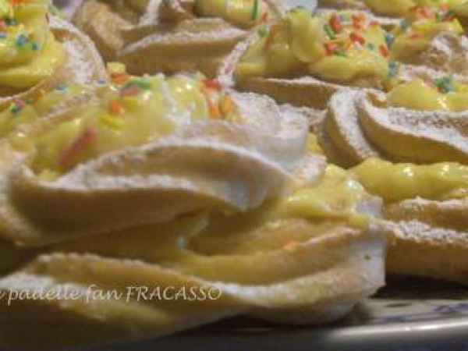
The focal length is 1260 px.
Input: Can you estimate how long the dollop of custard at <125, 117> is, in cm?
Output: 3.3 centimeters
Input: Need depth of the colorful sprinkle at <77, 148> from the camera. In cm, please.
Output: 19.0 centimeters
